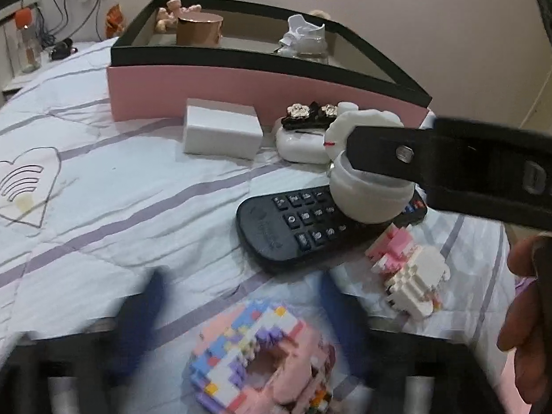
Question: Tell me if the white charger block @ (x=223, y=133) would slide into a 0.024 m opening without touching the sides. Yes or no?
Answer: No

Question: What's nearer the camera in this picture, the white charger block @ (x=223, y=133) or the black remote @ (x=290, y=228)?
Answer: The black remote

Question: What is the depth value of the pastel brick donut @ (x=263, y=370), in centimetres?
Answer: 9.3 cm

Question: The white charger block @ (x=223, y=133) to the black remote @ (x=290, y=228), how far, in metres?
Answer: 0.072 m

